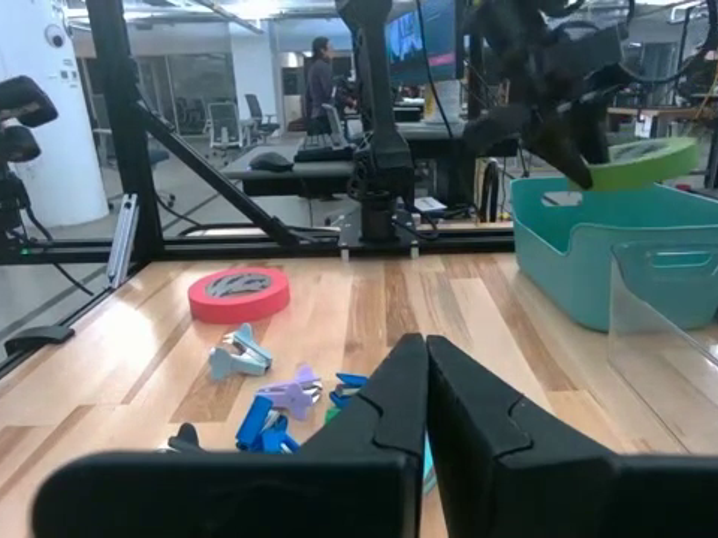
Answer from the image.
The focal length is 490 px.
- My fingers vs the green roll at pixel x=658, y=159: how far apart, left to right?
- 24.7 centimeters right
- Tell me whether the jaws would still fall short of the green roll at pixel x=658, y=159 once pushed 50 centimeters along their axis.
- No
